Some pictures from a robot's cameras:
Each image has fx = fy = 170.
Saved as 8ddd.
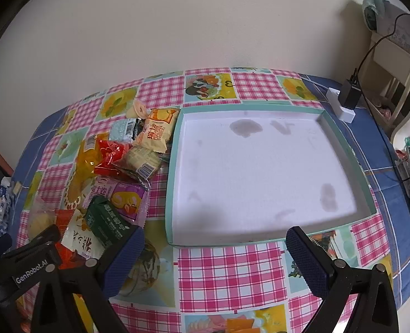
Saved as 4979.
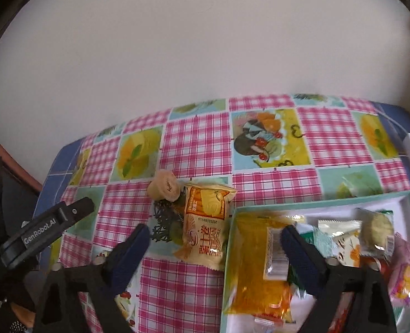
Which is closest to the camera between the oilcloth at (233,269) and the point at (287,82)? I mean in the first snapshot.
Checking the oilcloth at (233,269) against the point at (287,82), the one with less depth is the oilcloth at (233,269).

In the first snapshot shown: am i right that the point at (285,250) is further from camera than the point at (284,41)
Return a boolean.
false

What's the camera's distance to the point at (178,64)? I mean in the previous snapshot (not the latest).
The depth of the point at (178,64) is 417 millimeters.

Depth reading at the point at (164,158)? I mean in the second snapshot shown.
Judging by eye, the point at (164,158) is 284 millimeters from the camera.

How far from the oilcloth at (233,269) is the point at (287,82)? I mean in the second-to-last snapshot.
The distance from the point at (287,82) to the oilcloth at (233,269) is 454 millimeters.

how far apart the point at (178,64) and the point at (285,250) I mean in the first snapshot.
The segment joining the point at (178,64) and the point at (285,250) has a length of 492 millimeters.

